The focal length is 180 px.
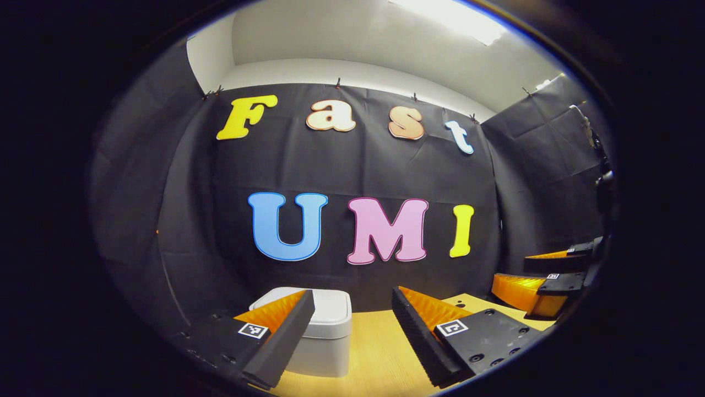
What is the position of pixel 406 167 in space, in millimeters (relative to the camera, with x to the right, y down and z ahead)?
(240, -182, 747)

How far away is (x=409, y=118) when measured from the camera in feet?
2.590

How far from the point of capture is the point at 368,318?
2.082 feet

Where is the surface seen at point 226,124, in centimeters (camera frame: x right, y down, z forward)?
(-64.7, -45.5, 63.4)

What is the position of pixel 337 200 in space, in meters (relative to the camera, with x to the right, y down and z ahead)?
(-0.060, -0.015, 0.693)

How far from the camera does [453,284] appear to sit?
0.737 metres

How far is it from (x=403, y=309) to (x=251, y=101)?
105.7 centimetres

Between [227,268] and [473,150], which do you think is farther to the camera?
[473,150]

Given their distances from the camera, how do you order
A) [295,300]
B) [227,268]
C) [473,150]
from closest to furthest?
[295,300], [227,268], [473,150]

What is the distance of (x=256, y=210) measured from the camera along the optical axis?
638 mm

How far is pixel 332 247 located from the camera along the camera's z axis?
679 millimetres

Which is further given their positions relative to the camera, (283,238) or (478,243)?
(478,243)

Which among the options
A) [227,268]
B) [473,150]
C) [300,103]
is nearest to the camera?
[227,268]

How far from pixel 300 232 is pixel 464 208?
2.564ft

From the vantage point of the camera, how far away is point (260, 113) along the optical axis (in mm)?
664

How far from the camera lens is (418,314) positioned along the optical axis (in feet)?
0.289

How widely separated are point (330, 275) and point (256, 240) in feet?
1.140

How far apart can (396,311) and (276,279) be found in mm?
685

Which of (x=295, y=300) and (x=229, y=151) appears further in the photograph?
(x=229, y=151)

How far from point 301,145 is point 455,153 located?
77.3cm

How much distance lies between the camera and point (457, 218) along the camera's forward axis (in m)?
0.749

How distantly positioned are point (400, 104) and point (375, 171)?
1.614 ft

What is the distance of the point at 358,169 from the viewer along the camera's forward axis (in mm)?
716
